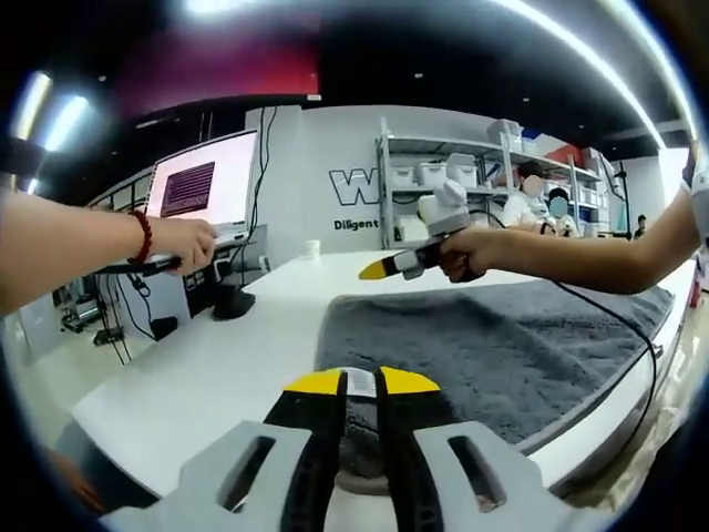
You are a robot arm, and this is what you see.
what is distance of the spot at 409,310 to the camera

33.2 cm

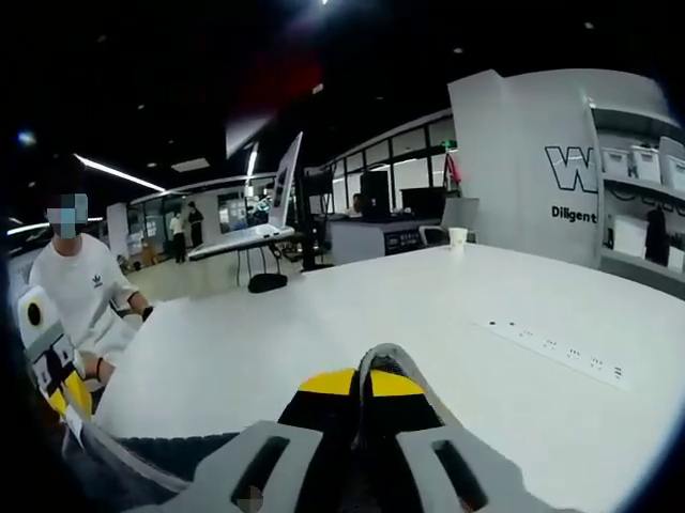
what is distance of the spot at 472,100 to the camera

182.1 cm

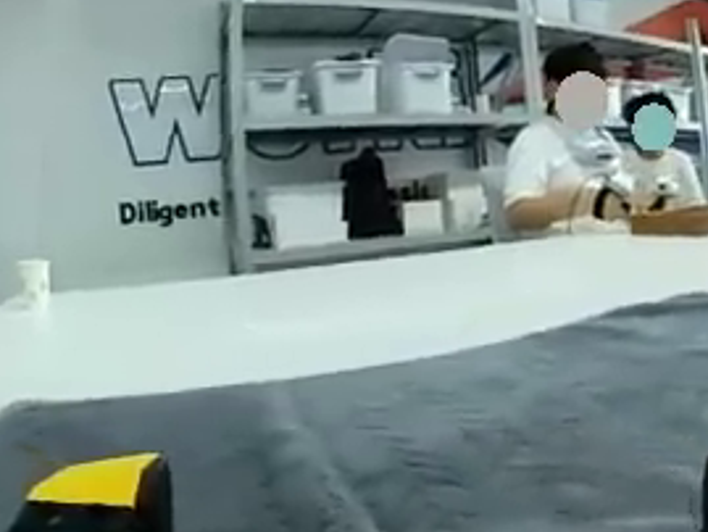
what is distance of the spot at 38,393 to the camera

43.9 cm

